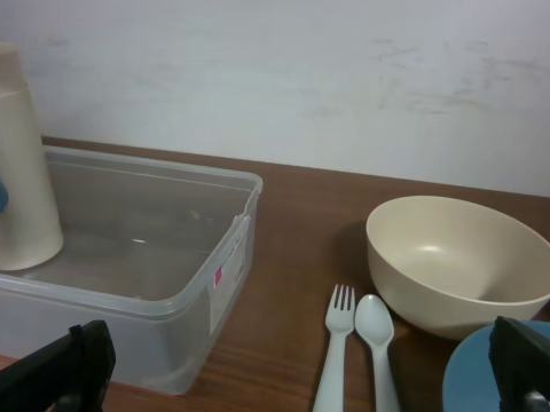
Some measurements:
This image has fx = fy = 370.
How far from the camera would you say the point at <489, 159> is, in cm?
Approximately 55.7 centimetres.
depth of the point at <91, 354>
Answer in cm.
Approximately 8.8 centimetres.
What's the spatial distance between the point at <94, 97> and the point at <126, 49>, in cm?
Approximately 11.5 centimetres.
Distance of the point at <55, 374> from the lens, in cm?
Approximately 7.6 centimetres.
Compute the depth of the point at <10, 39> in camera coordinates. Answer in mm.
Approximately 653 millimetres.
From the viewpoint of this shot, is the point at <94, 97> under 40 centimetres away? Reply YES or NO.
NO.
